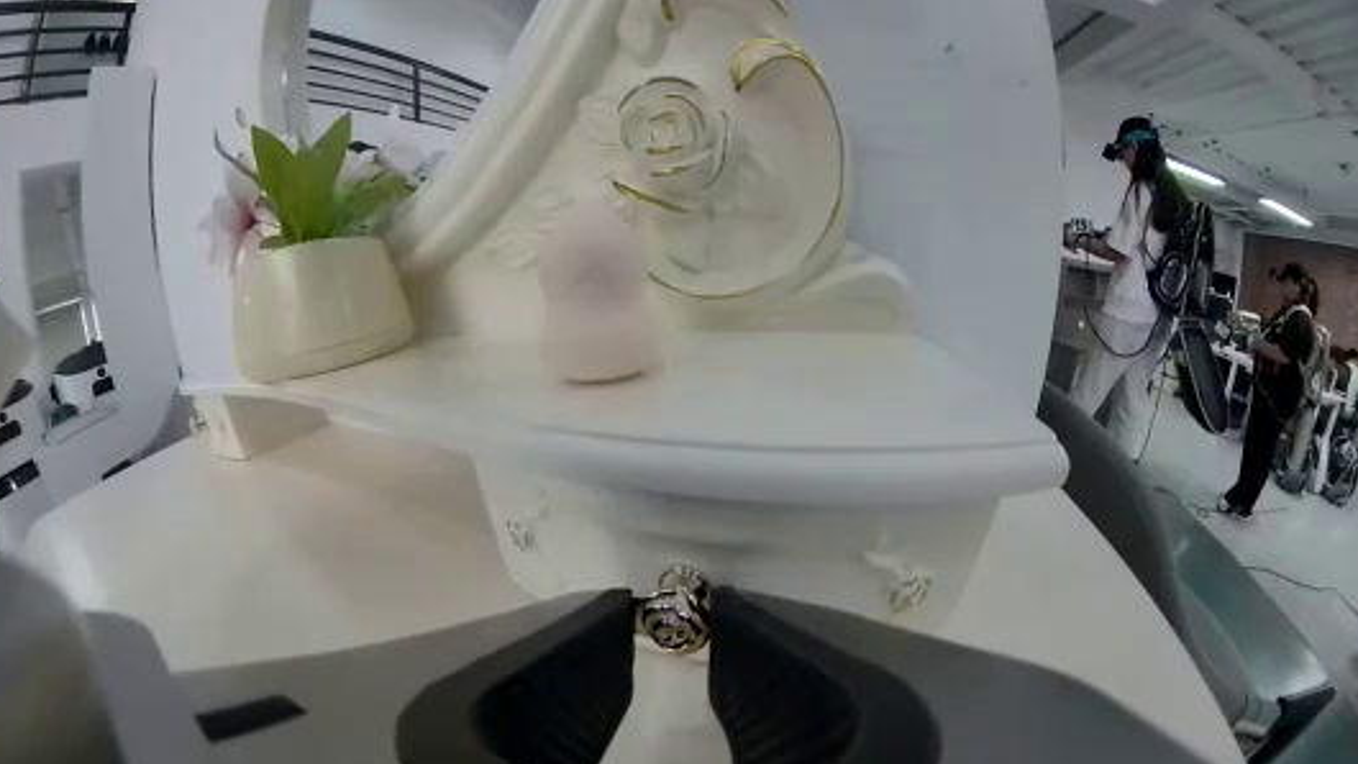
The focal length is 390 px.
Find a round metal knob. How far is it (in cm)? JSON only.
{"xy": [677, 616], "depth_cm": 10.3}
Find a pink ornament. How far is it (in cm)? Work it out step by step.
Pixel: (598, 306)
Opposite edges: (541, 293), (648, 286)
Apparent size = √((648 - 541)² + (293 - 286)²) = 107 px
Real size ≈ 3.4 cm
Distance from the camera = focal length · real size / apparent size = 390 · 3.4 / 107 = 12.4 cm
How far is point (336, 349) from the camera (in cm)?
18.3
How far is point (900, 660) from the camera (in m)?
0.06
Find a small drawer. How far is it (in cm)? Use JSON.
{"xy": [723, 516], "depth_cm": 10.3}
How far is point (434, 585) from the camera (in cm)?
15.4
